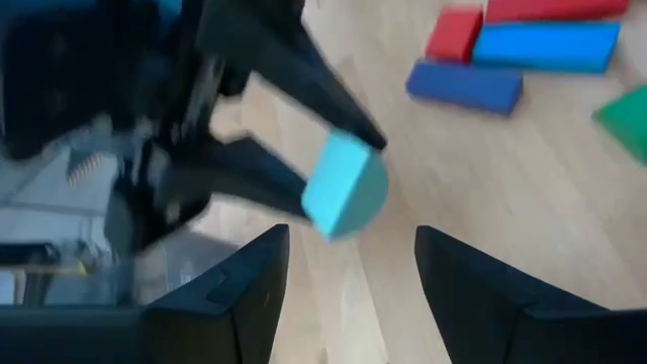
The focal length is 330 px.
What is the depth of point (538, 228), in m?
0.19
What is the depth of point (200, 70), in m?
0.14
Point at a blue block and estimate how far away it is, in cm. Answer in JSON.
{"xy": [569, 47], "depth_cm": 19.3}
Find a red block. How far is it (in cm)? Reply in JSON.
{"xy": [459, 23], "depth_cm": 23.1}
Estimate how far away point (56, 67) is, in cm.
10.6
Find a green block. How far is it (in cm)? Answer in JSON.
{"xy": [621, 116], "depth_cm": 16.8}
